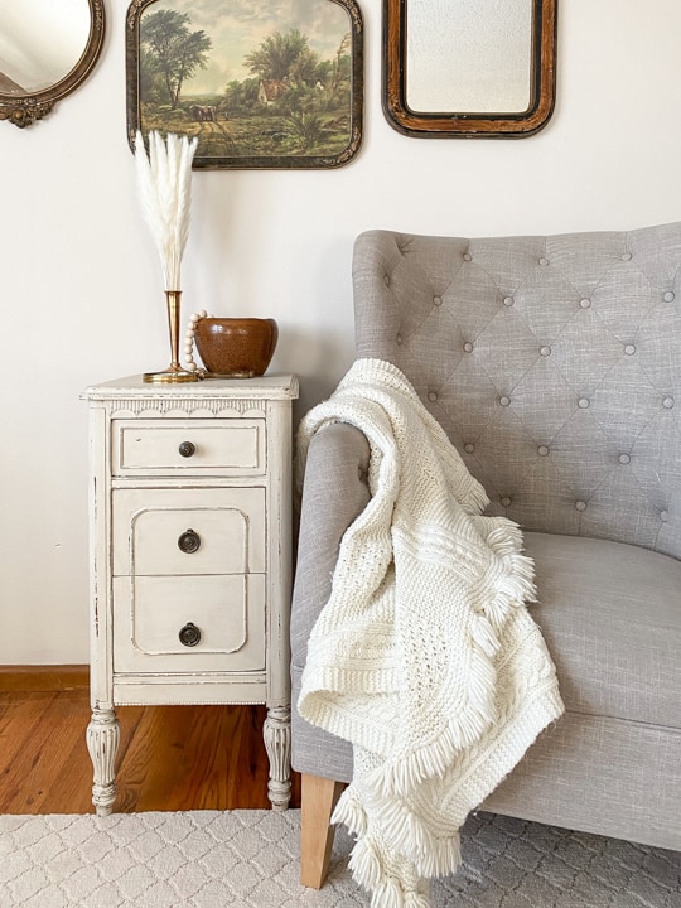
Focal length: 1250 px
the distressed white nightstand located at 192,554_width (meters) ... 0.326
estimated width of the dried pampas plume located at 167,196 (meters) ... 0.090
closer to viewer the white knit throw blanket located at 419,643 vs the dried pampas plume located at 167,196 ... white knit throw blanket
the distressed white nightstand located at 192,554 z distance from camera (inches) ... 81.7
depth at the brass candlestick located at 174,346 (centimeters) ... 227.2
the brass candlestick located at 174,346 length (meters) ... 0.162
